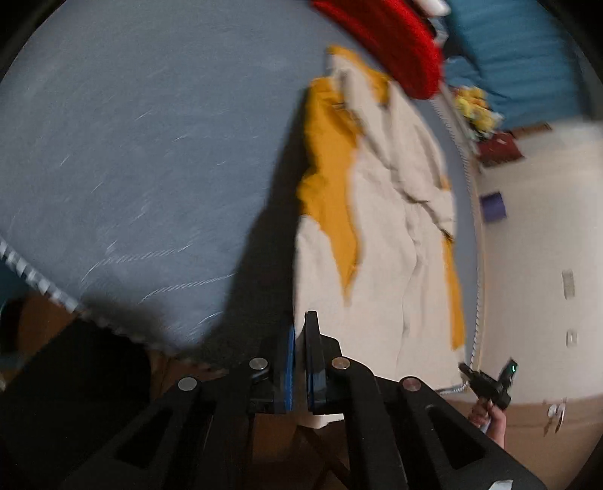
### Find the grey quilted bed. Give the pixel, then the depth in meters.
column 132, row 132, 0.155 m

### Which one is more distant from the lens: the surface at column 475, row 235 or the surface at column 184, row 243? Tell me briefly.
Probably the surface at column 475, row 235.

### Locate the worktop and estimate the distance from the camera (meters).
I can't tell, because I don't see any worktop.

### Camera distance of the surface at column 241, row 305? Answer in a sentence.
Its depth is about 0.210 m.

